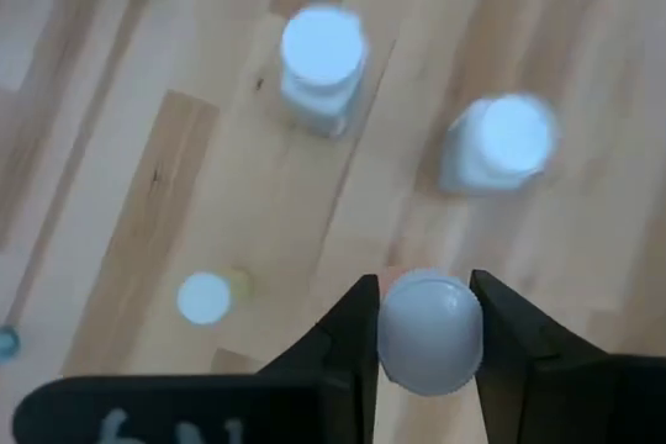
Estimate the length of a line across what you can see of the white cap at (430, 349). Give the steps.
Real size ≈ 2.7 cm
Endpoints: (430, 270), (430, 395)
Apparent size = 395 - 270 = 125 px
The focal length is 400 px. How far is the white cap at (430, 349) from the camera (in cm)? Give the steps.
Depth = focal length * real size / apparent size = 400 * 2.7 / 125 = 8.6 cm
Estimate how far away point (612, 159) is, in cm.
29.1
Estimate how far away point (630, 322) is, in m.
0.289
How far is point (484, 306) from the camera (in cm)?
8.8
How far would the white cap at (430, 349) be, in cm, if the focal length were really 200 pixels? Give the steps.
Depth = focal length * real size / apparent size = 200 * 2.7 / 125 = 4.3 cm
